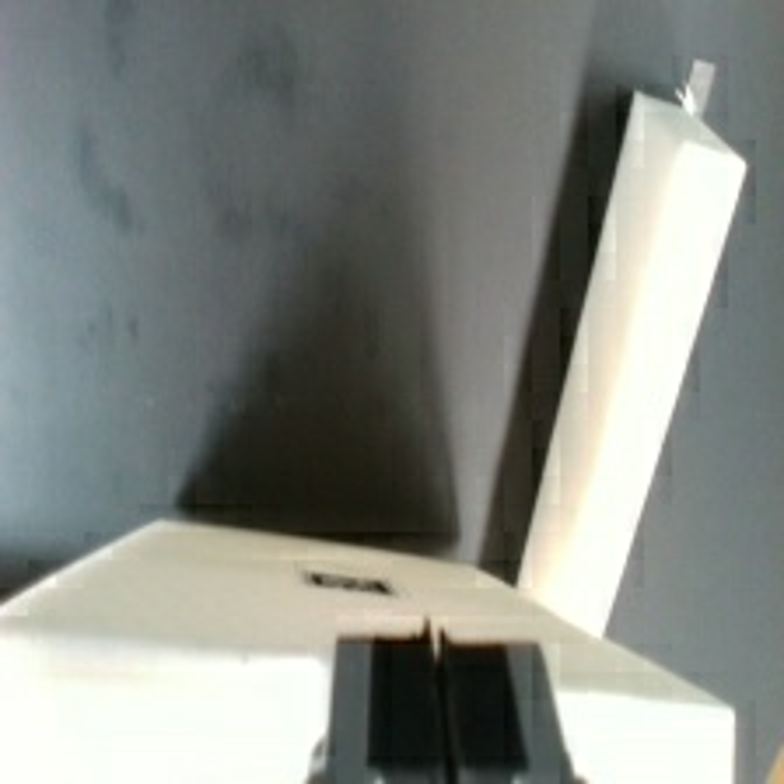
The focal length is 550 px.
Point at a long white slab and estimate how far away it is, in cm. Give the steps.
Position in the image: (631, 351)
Endpoints: (575, 354), (680, 379)
Apparent size = √((680 - 575)² + (379 - 354)²) = 108 px
True size ≈ 3.5 cm
Depth = focal length · true size / apparent size = 550 · 3.5 / 108 = 17.8 cm
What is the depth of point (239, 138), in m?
0.169
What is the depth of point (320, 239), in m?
0.182
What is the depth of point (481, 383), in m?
0.207
